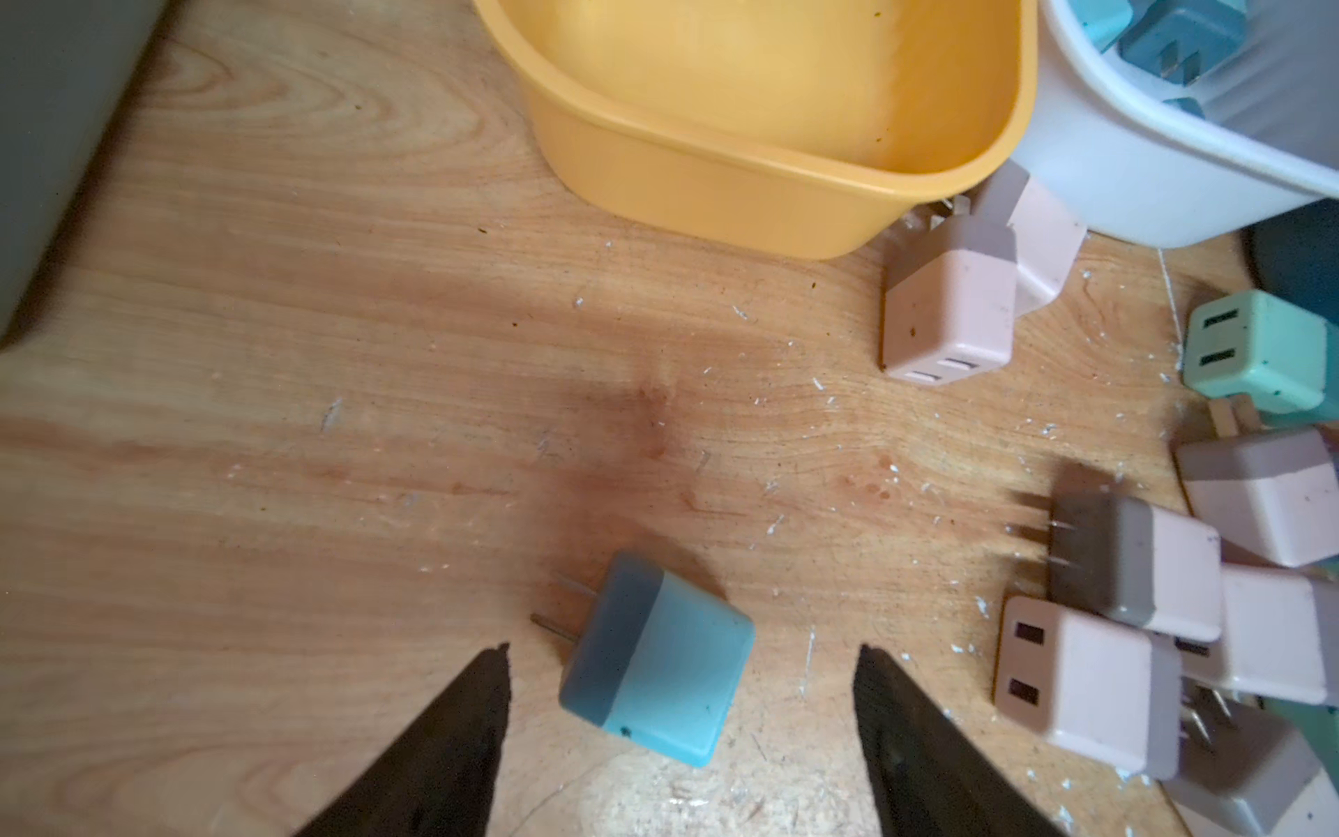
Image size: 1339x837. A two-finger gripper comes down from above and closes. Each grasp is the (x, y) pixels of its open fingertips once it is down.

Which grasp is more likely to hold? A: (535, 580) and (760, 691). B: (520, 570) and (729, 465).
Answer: A

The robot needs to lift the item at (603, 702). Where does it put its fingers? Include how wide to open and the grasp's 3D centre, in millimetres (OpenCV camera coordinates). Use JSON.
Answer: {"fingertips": [[554, 592], [743, 679]], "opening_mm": 65, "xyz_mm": [-8, 68, 147]}

